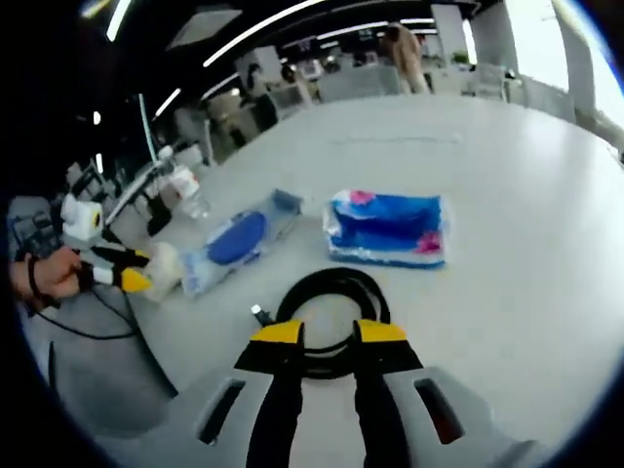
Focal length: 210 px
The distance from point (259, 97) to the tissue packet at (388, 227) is 381.9 cm.
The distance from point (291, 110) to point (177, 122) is 286.2 cm.
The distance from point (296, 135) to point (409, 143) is 38.5 cm.
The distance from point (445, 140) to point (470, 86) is 318.2 cm.
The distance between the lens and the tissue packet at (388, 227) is 21.5 cm.
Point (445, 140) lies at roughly 35.3 cm from the camera.
